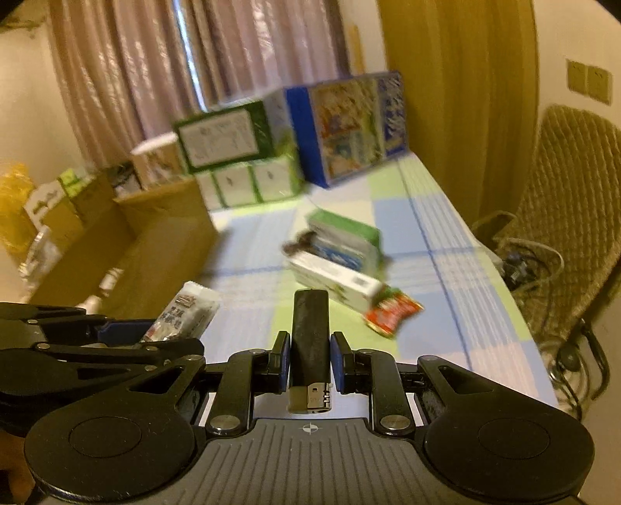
How much distance lies between the surface at 324,286 and the surface at 174,55, point to point? [metres] Leave out the unit.
1.623
Find the distance between the surface at 65,194 and the camera. [metres] Leave out the unit.
1.172
Next: the surface at 393,141 or the surface at 79,333, which is closer to the camera?
surface at 79,333
